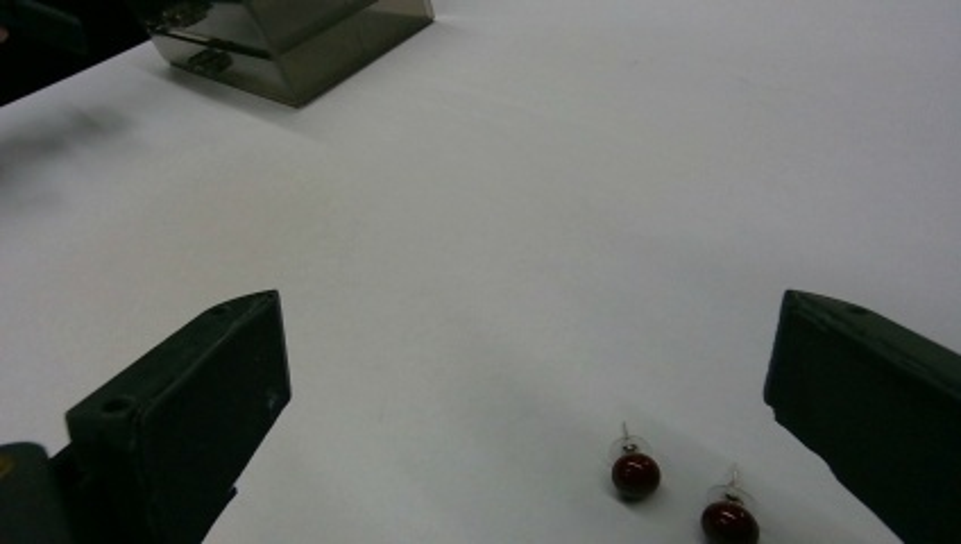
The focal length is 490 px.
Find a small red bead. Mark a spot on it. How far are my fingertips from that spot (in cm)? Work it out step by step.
Where the fingertips would meet: at (518, 300), depth ≈ 11.2 cm
Small red bead: at (635, 472), depth ≈ 11.9 cm
Ahead = object depth - fingertip depth = 11.9 - 11.2 = 0.7 cm
Right of the fingertips ≈ 2.9 cm
Down from the fingertips ≈ 4.2 cm
Distance = √(ahead² + right² + down²) = √(0.7² + 2.9² + 4.2²) = 5.2 cm
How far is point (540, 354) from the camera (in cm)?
15.6
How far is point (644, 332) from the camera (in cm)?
15.3
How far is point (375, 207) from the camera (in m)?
0.231
